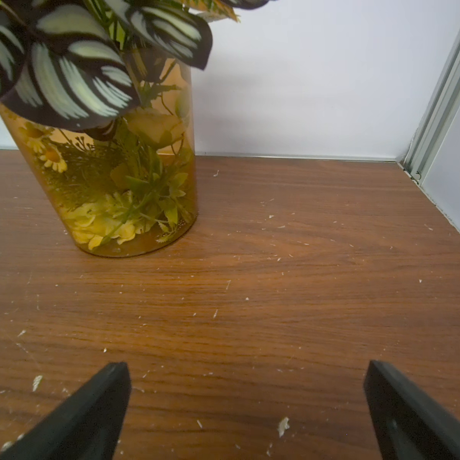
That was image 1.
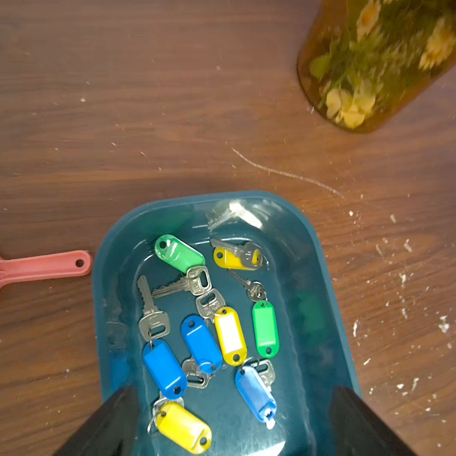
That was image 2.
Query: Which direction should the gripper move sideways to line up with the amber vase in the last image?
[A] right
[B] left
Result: [A] right
